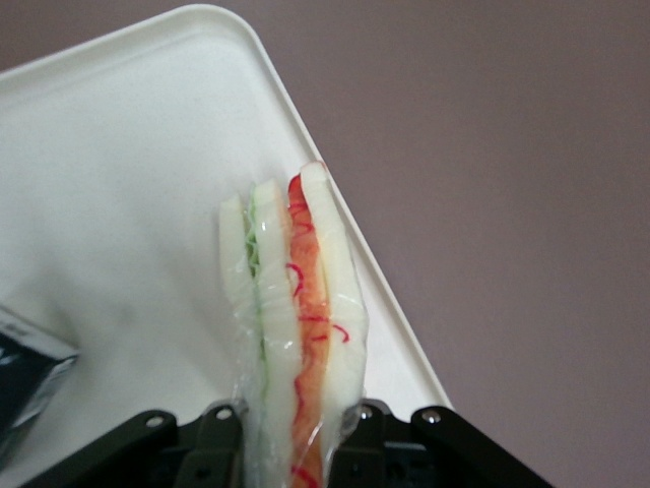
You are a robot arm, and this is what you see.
Q: Next, the distance between the tray seen at column 122, row 174 and point column 244, row 198. A rough figure will do. Reply in plain English.
A: Somewhere around 72 mm.
Q: what is distance of the tray seen at column 122, row 174 to the camera
A rough figure will do. Reply in plain English.
A: About 221 mm.
Q: Find the distance between the sandwich seen at column 296, row 305 and the camera. A rough figure will do. Reply in plain English.
A: Roughly 133 mm.
Q: Quick check: how far is point column 358, row 147 from the sandwich seen at column 296, row 305? A rough figure will do. Reply in plain English.
A: Best guess: 141 mm.
Q: Please determine how far apart point column 92, row 73 and point column 613, row 446 are. A rough figure will do. Reply in plain English.
A: My estimate is 395 mm.
Q: Estimate depth: point column 358, row 147. A rough figure will do. Reply in plain English.
A: Somewhere near 245 mm.
Q: What is the distance between point column 157, row 124 and point column 66, row 126, measured point to point? A rough figure will do. Reply in plain English.
A: About 49 mm, straight-line.
